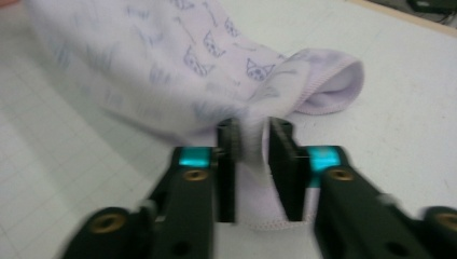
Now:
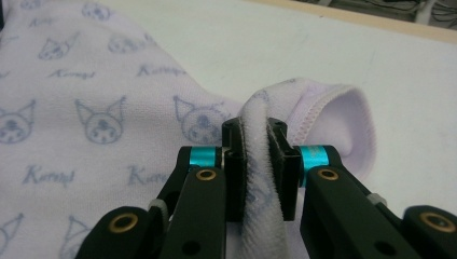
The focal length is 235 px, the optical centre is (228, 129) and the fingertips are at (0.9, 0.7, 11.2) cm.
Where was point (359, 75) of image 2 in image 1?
[365, 43]
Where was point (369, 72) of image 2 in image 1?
[373, 43]
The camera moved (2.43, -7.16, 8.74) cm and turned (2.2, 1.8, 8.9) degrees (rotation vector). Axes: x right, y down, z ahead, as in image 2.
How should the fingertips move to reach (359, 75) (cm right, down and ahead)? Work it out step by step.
In image 1: (365, 43)
Lens distortion: small
With the camera's turn undone = (365, 43) rotated by (-2.2, -1.8, -8.9) degrees = (340, 36)
Shift in y = 36 - 75 = -39 px
Pixels from centre = 36 - 129 = -93 px
Depth = (focal length × move down - pixels from centre × move ahead) / shift = (235 × (-7.16) - (-93) × 8.74) / (-39) = (-1682.6 - (-812.82)) / (-39) = -869.78 / (-39) = 22.3 cm
Right of the camera ≈ 12.6 cm
Down from the camera ≈ -5.2 cm
From the fingertips = (right, down, depth) - fingertips = (12.6, -5.2, 22.3) - (0.9, 0.7, 11.2) = (11.7, -5.9, 11.1) cm
Between the fingers? no
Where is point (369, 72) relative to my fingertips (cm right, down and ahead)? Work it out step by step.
In image 1: (373, 43)
Lens distortion: small
With the camera's turn undone = (373, 43) rotated by (-2.2, -1.8, -8.9) degrees = (347, 34)
Shift in y = 34 - 72 = -38 px
Pixels from centre = 34 - 129 = -95 px
Depth = (focal length × move down - pixels from centre × move ahead) / shift = (235 × (-7.16) - (-95) × 8.74) / (-38) = (-1682.6 - (-830.3)) / (-38) = -852.3 / (-38) = 22.4 cm
Right of the camera ≈ 13.6 cm
Down from the camera ≈ -5.4 cm
From the fingertips = (right, down, depth) - fingertips = (13.6, -5.4, 22.4) - (0.9, 0.7, 11.2) = (12.7, -6.1, 11.2) cm
Between the fingers? no
